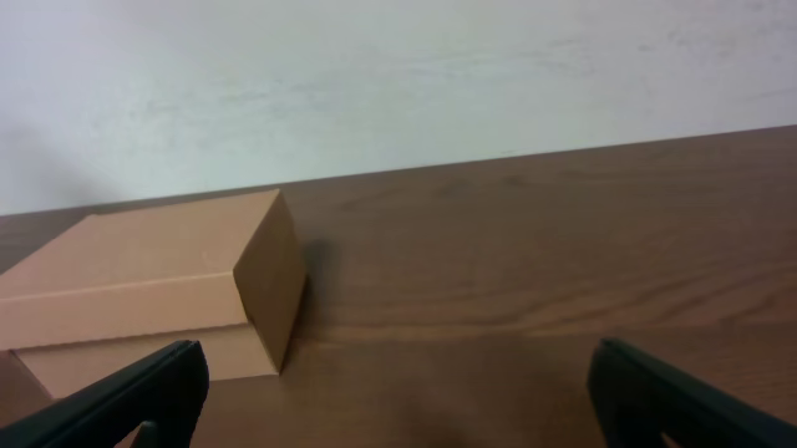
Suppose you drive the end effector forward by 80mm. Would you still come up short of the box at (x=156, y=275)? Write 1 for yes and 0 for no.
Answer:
1
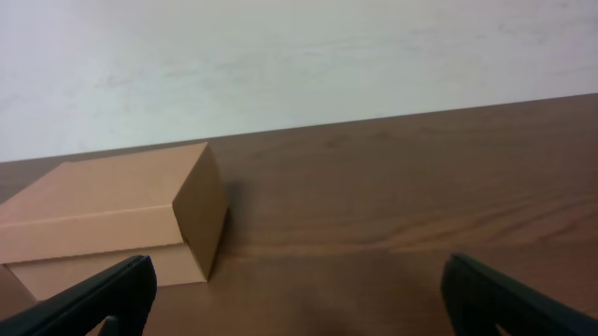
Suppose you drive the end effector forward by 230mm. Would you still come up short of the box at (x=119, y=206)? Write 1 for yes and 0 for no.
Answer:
0
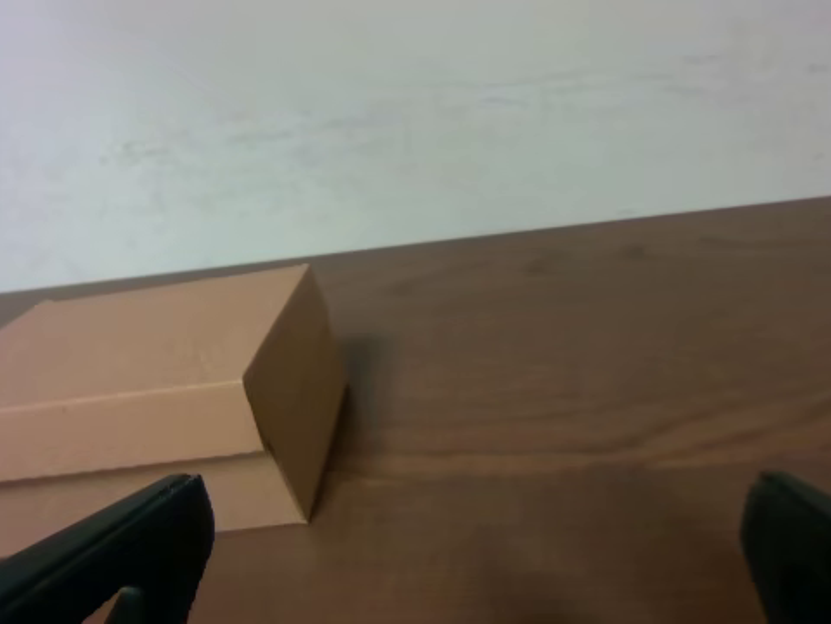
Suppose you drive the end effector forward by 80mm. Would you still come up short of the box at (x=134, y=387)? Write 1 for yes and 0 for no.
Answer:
1
